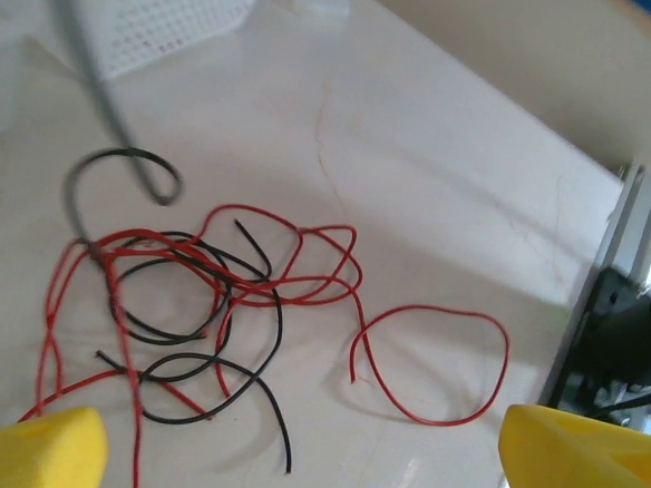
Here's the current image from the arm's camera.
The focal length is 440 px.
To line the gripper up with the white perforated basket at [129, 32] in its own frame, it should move 5.0 in to the left and 3.5 in up.
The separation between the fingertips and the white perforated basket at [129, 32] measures 13.3 in.
